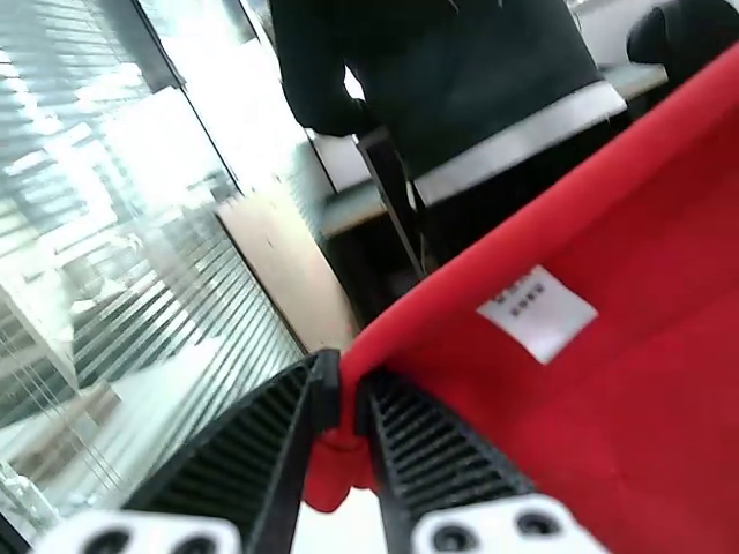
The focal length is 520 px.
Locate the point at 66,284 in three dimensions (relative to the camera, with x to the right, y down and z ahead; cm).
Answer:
(-51.1, 1.3, 88.3)

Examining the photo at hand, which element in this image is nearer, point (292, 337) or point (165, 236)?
point (165, 236)

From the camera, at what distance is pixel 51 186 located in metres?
0.938

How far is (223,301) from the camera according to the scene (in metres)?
1.287

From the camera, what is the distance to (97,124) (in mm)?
1122

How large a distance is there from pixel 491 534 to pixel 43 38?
131.0 cm

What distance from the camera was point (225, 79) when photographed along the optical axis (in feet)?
6.031

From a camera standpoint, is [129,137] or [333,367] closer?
[333,367]

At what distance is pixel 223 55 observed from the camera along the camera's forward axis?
190.0cm

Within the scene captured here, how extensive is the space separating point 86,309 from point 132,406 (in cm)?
18.4

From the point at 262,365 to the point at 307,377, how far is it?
4.081 feet

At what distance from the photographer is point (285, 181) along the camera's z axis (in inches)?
78.49

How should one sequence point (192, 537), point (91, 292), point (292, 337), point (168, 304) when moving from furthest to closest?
point (292, 337) → point (168, 304) → point (91, 292) → point (192, 537)

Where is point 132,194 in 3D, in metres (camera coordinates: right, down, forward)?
(-0.515, -0.179, 1.137)

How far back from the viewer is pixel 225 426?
0.322ft

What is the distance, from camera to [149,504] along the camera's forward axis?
79 mm

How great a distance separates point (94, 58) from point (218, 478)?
4.511ft

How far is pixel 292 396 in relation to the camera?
11.2 cm

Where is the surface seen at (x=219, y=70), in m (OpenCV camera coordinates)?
(-0.517, -0.713, 1.812)

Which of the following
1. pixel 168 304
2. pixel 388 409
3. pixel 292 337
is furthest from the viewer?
pixel 292 337

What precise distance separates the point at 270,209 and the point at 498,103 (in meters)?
0.955

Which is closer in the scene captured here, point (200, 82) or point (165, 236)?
point (165, 236)

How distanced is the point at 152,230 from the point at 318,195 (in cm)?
119.9
